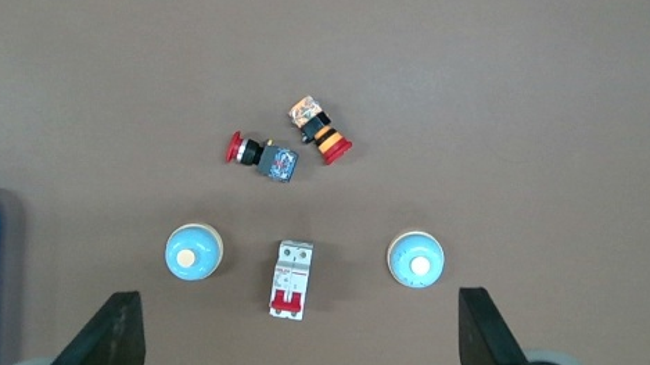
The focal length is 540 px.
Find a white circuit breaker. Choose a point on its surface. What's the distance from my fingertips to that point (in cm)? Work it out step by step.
Where the fingertips would meet: pixel (300, 298), depth ≈ 16.4 cm
White circuit breaker: pixel (294, 254), depth ≈ 58.1 cm
Forward = object depth − fingertip depth = 58.1 − 16.4 = 41.7 cm
Right of the fingertips ≈ -3.4 cm
Down from the fingertips ≈ 10.4 cm
Distance = √(forward² + right² + down²) = √(41.7² + (-3.4)² + 10.4²) = 43.1 cm
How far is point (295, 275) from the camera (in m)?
0.560
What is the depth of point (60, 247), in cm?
62.3
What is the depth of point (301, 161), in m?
0.630
